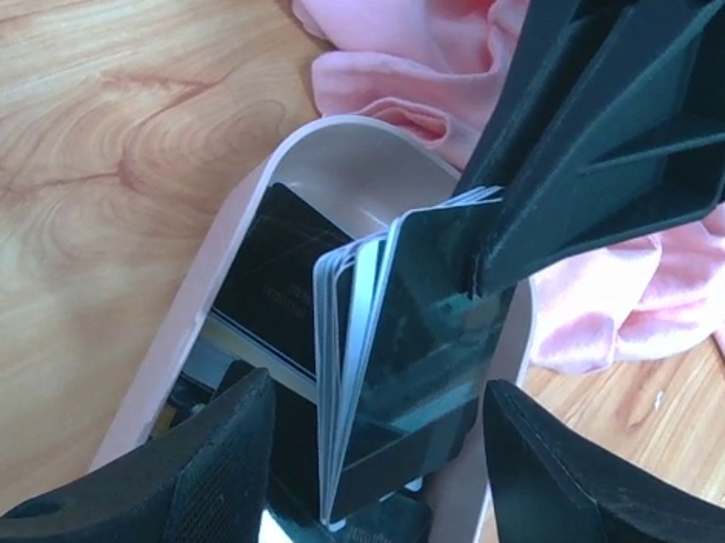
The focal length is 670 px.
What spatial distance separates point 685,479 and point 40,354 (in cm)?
28.2

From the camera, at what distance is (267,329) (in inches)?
7.36

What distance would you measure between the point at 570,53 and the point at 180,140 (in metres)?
0.12

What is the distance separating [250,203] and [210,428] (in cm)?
7.5

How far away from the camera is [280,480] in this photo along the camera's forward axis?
0.580 ft

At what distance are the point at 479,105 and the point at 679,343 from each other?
0.14 m

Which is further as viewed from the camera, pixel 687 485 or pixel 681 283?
pixel 687 485

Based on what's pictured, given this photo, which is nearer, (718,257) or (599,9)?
(599,9)

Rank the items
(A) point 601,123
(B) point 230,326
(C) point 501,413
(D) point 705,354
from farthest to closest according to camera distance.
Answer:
(D) point 705,354 → (B) point 230,326 → (A) point 601,123 → (C) point 501,413

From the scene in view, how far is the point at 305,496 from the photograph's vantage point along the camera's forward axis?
180mm

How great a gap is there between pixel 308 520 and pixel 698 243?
0.677 feet

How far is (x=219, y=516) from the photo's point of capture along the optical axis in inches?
3.86

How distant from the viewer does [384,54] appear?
0.750 feet

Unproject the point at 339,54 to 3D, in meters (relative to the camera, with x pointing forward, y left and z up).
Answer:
(0.230, 0.008, 0.074)

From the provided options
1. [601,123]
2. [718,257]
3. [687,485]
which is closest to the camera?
[601,123]

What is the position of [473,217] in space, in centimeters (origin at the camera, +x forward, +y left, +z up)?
(14.9, -2.5, 1.2)

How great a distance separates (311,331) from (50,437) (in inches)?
2.95

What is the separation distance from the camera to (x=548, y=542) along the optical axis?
0.293ft

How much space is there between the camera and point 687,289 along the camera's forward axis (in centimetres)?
28.3

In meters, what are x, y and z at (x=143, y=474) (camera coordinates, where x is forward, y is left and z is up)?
(0.087, 0.029, -0.027)

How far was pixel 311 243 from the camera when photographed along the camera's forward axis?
0.684 ft

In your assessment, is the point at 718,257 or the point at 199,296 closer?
the point at 199,296

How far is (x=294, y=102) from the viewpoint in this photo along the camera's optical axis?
23.6cm
